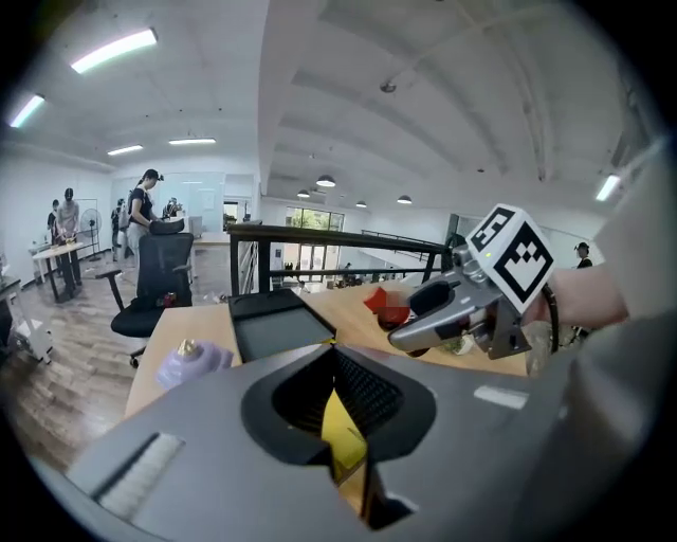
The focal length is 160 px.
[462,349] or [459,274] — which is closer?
[459,274]

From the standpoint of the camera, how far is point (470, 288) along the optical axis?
14.4cm

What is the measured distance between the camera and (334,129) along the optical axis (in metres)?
3.60

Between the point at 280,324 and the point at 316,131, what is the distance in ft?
17.44

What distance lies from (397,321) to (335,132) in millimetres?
5333

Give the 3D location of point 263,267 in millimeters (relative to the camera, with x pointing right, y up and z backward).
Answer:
(-382, 15, -810)

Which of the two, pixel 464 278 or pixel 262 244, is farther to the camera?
pixel 262 244

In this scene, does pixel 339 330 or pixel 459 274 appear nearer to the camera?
pixel 459 274

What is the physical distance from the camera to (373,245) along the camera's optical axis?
1.03 metres

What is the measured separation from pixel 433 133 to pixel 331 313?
525.7 cm

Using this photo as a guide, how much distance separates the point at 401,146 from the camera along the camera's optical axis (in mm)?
4015

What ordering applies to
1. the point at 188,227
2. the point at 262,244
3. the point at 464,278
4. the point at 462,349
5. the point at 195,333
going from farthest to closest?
1. the point at 188,227
2. the point at 262,244
3. the point at 462,349
4. the point at 195,333
5. the point at 464,278

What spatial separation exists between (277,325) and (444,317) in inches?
14.08

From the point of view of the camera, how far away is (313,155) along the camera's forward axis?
16.517ft

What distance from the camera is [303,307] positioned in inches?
18.12

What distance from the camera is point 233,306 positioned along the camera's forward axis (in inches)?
14.98

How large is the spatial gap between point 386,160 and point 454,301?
650.5 cm

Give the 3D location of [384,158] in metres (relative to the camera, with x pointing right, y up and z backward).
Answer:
(1.725, 3.964, -4.866)

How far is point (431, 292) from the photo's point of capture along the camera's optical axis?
0.21 meters

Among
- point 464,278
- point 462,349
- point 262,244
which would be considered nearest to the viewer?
point 464,278

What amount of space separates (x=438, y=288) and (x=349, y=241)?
76.7 cm

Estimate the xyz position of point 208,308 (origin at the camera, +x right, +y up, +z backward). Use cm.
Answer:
(-44.5, -13.5, -46.8)

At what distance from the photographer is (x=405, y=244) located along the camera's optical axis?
1.18 metres
